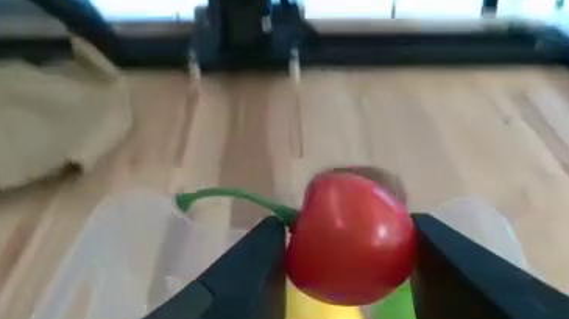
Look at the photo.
Give the distance from the end effector fingertips to the red cherry located at [346, 235]. (in inches) ~0.6in.
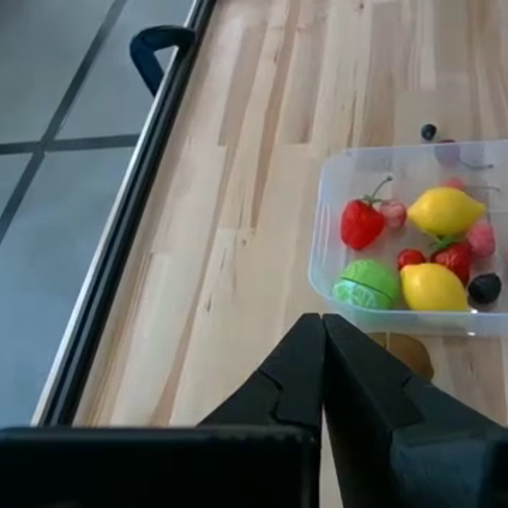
Give the distance from the end effector fingertips to the green ball located at [369, 282]. (in inches) ~10.8in.
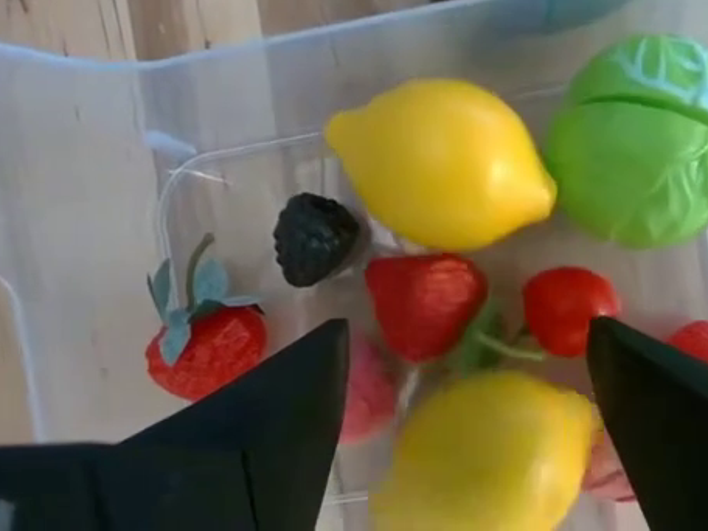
Give the distance from the end effector fingertips to the green ball located at [654, 120]. (in inches) ~2.5in.
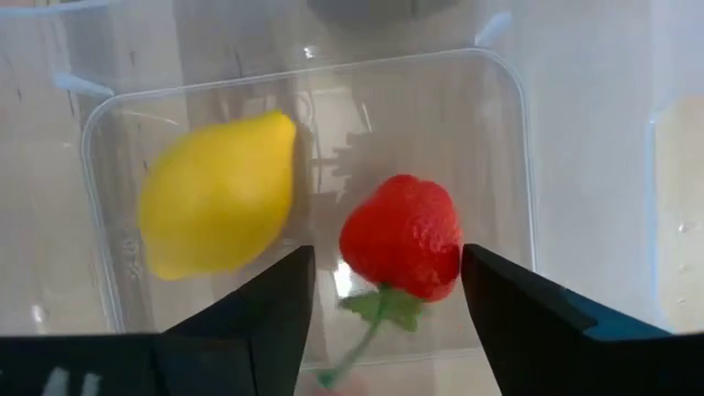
Give the distance from the end effector fingertips to the yellow lemon located at [217, 195]. (in inches) ~2.3in.
